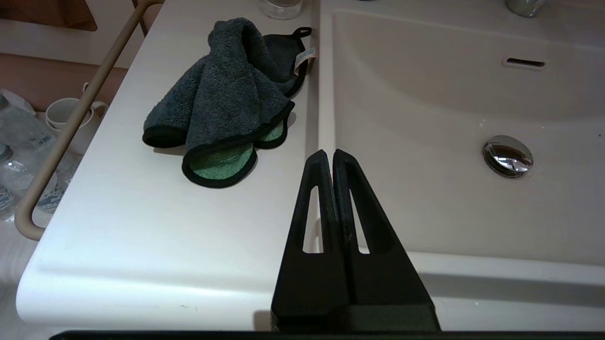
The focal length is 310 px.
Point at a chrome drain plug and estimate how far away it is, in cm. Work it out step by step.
Position in the image: (507, 154)
Edges: (490, 138), (524, 173)
Span in pixels = √((524 - 490)² + (173 - 138)²) = 49 px
Real span ≈ 6.4 cm
Depth = focal length × real span / span in pixels = 310 × 6.4 / 49 = 40.5 cm
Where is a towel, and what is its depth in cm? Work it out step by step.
Position in the image: (221, 112)
Edges: (195, 63), (286, 131)
Span in pixels = √((286 - 195)² + (131 - 63)²) = 114 px
Real span ≈ 11.7 cm
Depth = focal length × real span / span in pixels = 310 × 11.7 / 114 = 31.8 cm
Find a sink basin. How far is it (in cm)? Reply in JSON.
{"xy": [442, 85], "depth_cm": 46.4}
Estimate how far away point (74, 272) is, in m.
0.247
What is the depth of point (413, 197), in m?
0.368
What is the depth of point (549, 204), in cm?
38.6
